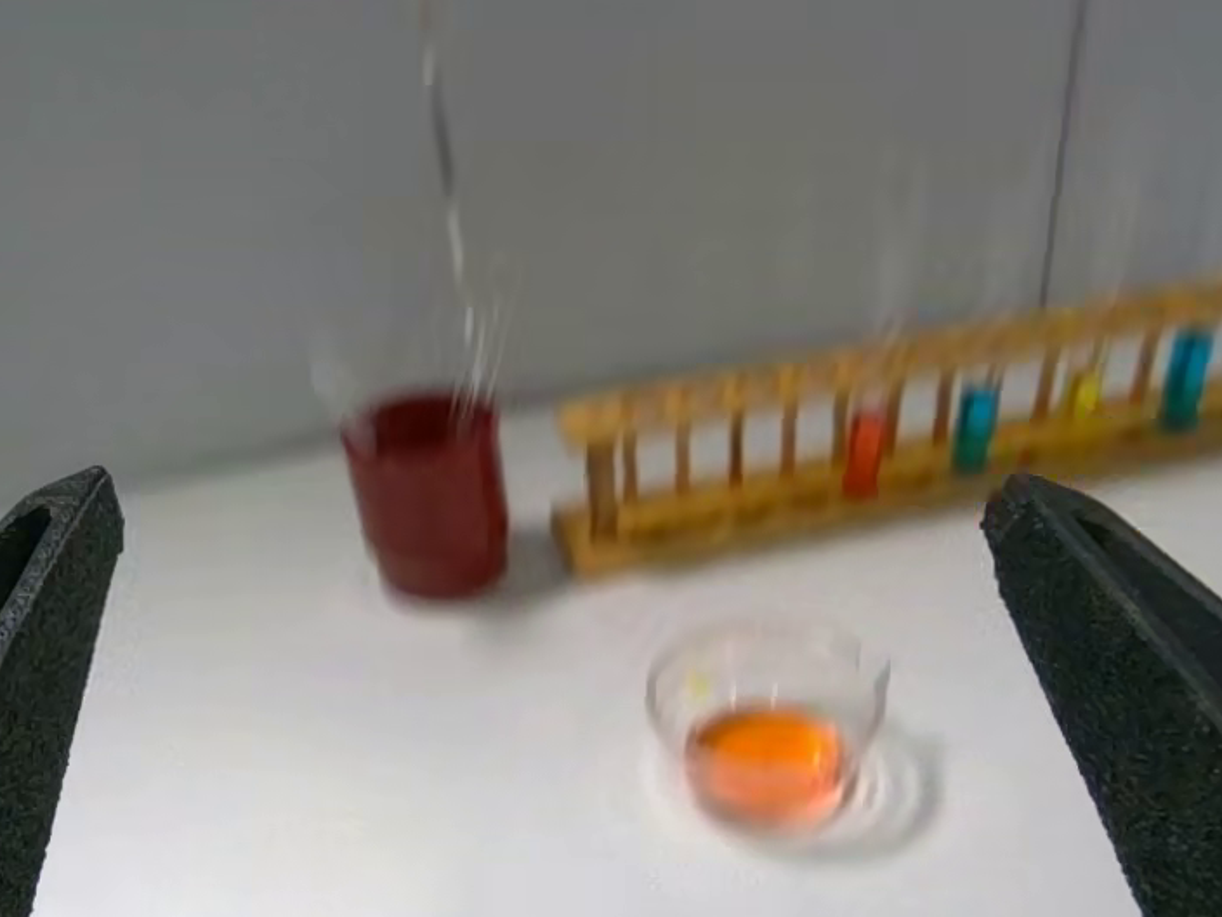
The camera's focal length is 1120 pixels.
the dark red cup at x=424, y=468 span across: 7.2 cm
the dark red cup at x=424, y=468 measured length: 10.9 cm
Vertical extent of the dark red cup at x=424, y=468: 8.7 cm
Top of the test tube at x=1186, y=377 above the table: 5.3 cm
